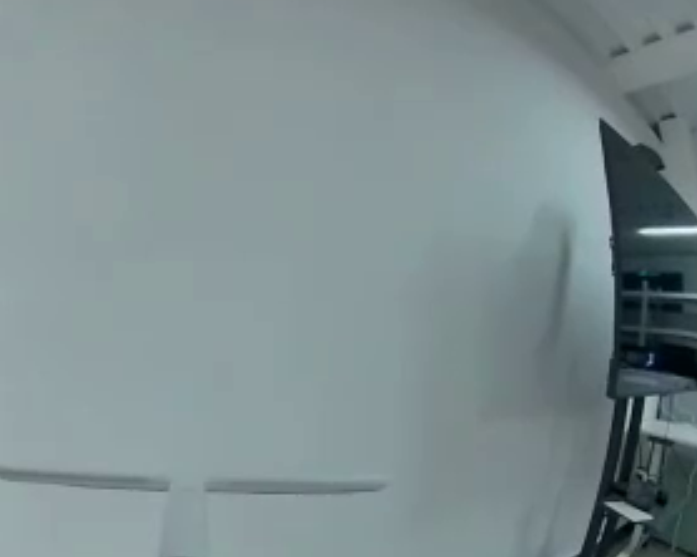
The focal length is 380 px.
Assess if point (492,237) is at a larger distance from the camera than point (244,141). Return a boolean.
true
Any idea how far point (26,319) is from point (492,237)?
47.5 inches
Camera-wise, point (144,144) or point (26,319), which is closer?
point (26,319)
I'd like to know the distance between point (144,144) and point (287,347).
20.3 inches
Tell me the distance from the camera to point (184,332).
27.3 inches
how far away is point (287,347) from the camera in this shot
31.6 inches
Estimate the camera's range to point (256,505).
27.9 inches
